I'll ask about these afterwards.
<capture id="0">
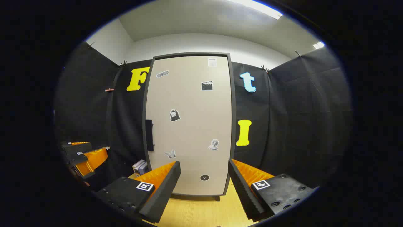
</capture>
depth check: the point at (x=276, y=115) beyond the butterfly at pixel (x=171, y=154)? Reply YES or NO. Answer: YES
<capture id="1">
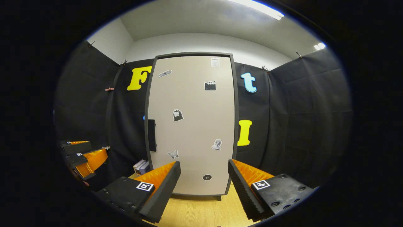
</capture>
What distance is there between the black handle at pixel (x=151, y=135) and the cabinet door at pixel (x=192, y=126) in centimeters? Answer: 17.6
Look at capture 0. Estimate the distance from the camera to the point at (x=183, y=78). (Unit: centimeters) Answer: 40.3
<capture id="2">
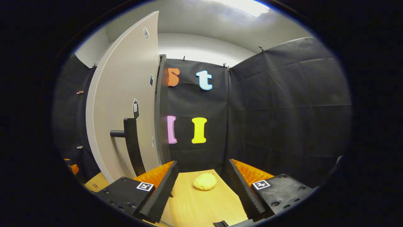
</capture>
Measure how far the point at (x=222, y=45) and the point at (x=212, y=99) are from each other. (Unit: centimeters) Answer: 137.7
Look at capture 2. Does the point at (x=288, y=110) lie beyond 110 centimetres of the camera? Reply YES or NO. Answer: NO
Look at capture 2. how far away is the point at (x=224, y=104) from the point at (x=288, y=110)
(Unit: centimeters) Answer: 83.3
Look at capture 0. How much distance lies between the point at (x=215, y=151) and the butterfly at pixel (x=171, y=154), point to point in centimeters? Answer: 18.6
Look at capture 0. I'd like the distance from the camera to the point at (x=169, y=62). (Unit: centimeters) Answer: 41.1
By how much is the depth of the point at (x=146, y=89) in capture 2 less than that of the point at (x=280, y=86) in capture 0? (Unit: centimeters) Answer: 62.5
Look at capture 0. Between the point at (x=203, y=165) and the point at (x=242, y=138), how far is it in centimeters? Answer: 86.2
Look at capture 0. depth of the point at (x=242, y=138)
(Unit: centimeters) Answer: 110.4
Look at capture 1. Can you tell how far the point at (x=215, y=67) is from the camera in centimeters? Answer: 40.4
